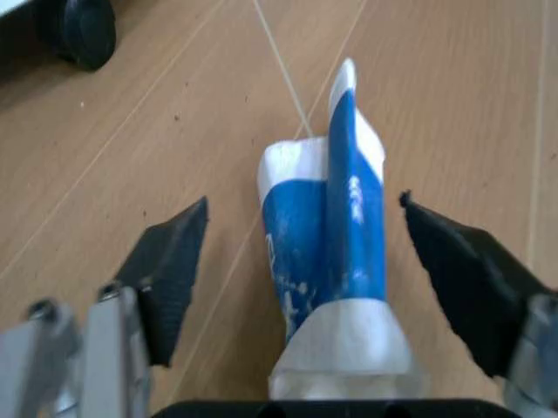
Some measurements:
1. Need the farther of the spot at (480, 122) and the spot at (106, 347) from the camera.
spot at (480, 122)
2. Compare the depth of the spot at (90, 168) and the spot at (398, 218). Which is farther?
spot at (90, 168)
3. how far the spot at (64, 206) from the spot at (155, 346)
Use inches. Leave out the unit.
7.3
4. quick q: the spot at (139, 189) under 5.2 inches from the cam? Reply YES or NO.
NO
5. How far is the spot at (155, 346) from where the picture was taken? Use inches. Leave out the unit.
3.2
6. What is the depth value of the spot at (64, 206)? Use inches. Leave out the unit.
8.4
7. Length of the straight line joining the spot at (90, 168) and the spot at (480, 122)? Use inches. Leave out the unit.
11.8
